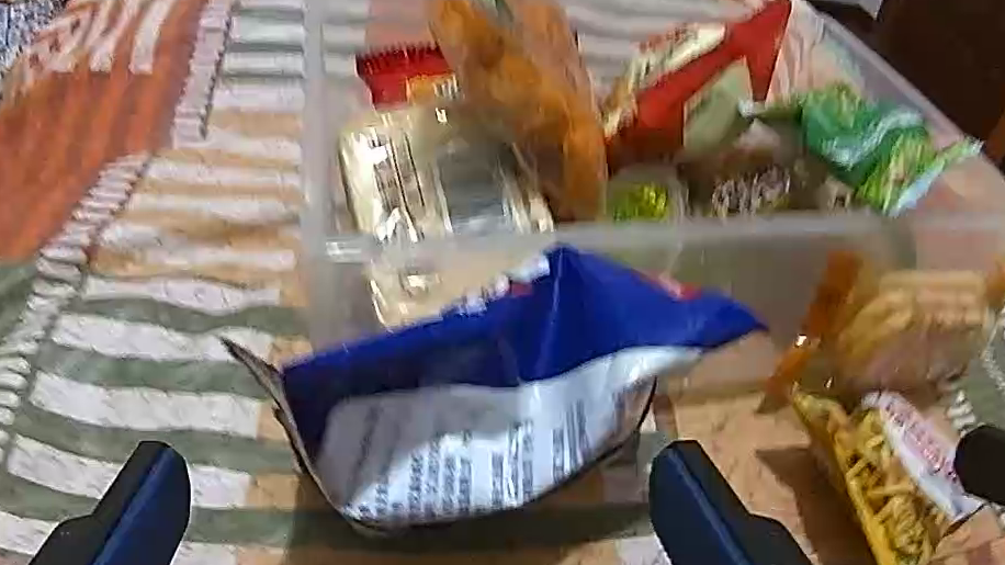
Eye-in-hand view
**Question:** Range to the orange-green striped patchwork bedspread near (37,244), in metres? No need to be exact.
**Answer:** 0.23 m

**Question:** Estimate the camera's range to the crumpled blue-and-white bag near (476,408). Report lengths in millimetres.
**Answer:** 119 mm

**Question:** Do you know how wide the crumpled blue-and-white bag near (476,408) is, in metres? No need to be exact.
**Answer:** 0.04 m

